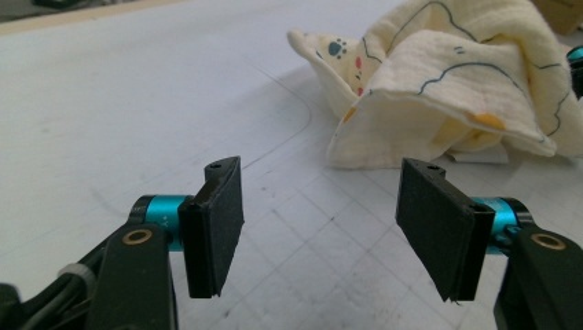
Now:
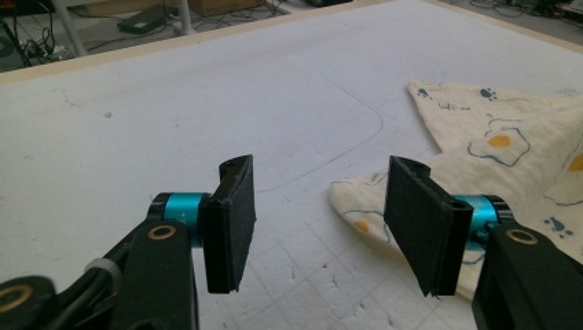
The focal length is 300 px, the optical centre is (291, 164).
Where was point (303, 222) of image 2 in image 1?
hidden
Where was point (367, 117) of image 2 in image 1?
[294, 109]
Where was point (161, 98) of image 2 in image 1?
[29, 92]
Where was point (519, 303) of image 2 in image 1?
on the gripper
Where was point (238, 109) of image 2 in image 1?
[135, 104]
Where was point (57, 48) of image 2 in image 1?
out of view
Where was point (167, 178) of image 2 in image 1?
[18, 206]
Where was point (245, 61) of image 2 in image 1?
[152, 42]
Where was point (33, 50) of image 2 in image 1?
out of view
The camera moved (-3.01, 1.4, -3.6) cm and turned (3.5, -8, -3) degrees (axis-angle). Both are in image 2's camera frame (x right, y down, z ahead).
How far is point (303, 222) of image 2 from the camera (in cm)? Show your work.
In image 1: hidden, so can't triangulate
Depth ≈ 17.5 cm
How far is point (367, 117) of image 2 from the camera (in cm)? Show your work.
In image 1: (294, 109)
Lens distortion: small
Corrected for the turn = (294, 109) rotated by (-3.5, 8, 3) degrees = (338, 129)
Disparity in x = 338 − 367 = -29 px
Pixels from centre = 338 − 291 = 47 px
Depth = (focal length × move right − pixels from centre × move ahead) / disparity = (300 × (-3.01) − 47 × (-3.6)) / (-29) = (-903 − (-169.2)) / (-29) = -733.8 / (-29) = 25.3 cm
